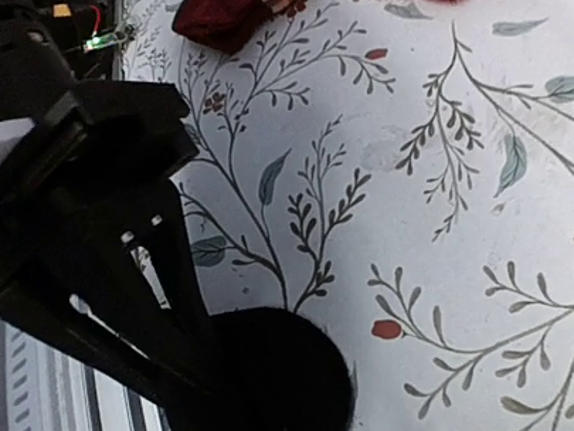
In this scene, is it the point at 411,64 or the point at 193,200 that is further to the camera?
the point at 193,200

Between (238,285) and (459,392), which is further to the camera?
(238,285)

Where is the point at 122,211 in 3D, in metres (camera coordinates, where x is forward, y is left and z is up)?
(0.142, 0.050, 0.001)

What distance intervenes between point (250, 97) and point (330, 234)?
0.10 metres

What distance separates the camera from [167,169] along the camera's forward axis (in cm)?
16.6

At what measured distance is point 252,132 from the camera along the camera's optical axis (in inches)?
9.37

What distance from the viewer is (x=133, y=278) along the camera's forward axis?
0.14m

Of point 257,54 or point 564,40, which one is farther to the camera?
point 257,54

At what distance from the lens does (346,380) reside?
156 millimetres

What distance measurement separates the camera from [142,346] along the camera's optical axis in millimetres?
144

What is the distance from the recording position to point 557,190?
147mm

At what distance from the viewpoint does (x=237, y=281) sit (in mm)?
200

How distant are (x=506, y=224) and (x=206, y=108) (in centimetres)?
18.0

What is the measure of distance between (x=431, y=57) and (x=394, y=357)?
0.435 feet

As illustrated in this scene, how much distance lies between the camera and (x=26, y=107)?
134 millimetres

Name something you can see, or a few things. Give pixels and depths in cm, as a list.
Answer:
- black socks [287, 403]: 15.3 cm

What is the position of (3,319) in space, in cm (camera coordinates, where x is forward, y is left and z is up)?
(14.0, 9.6, -3.3)

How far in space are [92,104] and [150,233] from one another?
0.197 ft
